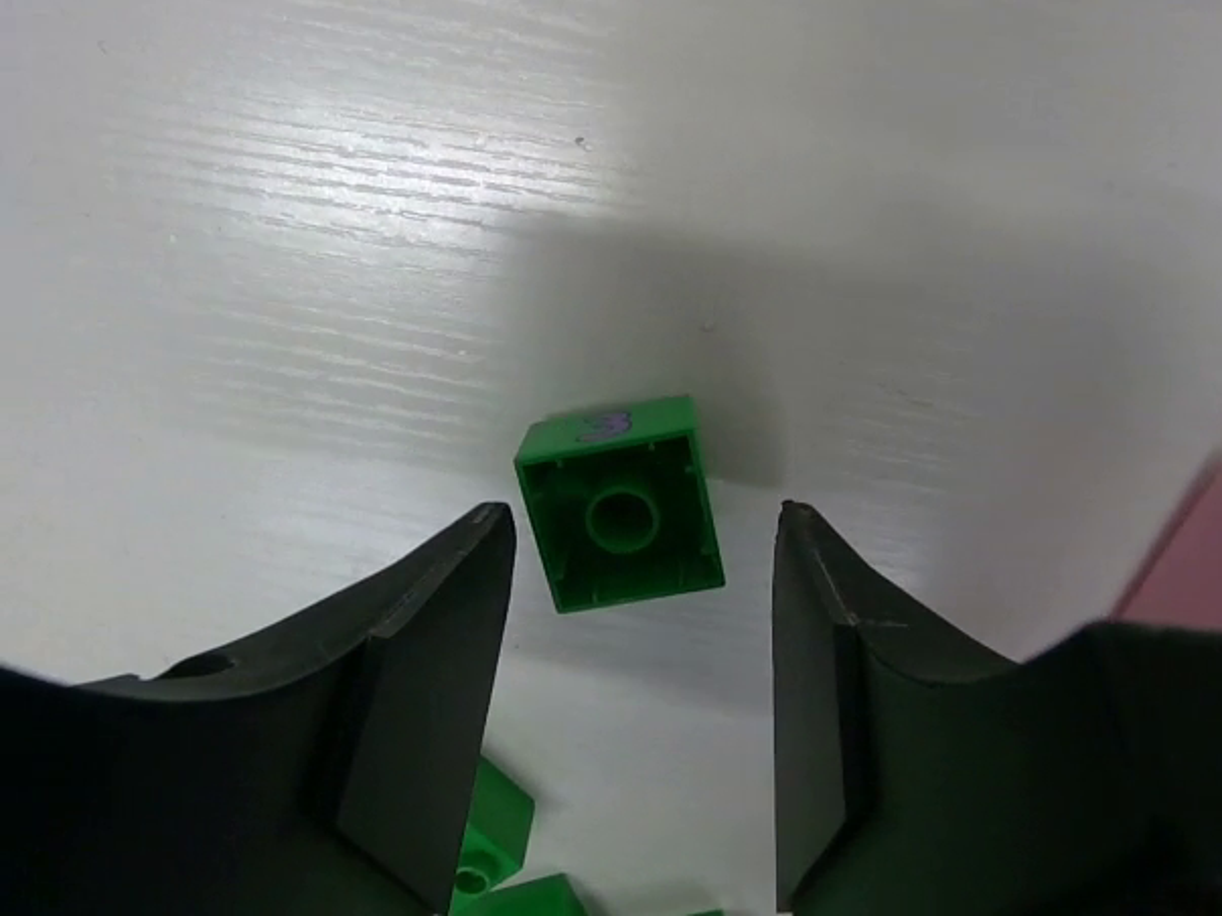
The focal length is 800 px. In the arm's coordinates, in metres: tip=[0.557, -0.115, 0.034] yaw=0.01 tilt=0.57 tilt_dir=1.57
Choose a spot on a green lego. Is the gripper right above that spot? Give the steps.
Green lego: at (615, 485)
Where the gripper would land: (616, 526)
Gap right in the picture ≈ 0.000 m
Gap up in the picture ≈ 0.012 m
Picture right, in the arm's axes = (cos(yaw), sin(yaw)) = (cos(0.01), sin(0.01)) = (1.000, 0.010)
Picture up, in the arm's axes = (-sin(yaw), cos(yaw)) = (-0.010, 1.000)
Move = gap right × picture right + gap up × picture up = 0.000 × (1.000, 0.010) + 0.012 × (-0.010, 1.000) = (0.000, 0.012) m
Goal = tip + move = (0.557, -0.115) + (0.000, 0.012) = (0.557, -0.103) m
Distance to move = √(0.000² + 0.012²) = 0.012 m
Lined up (within 0.02 m)? 0.012 < 0.02, so yes
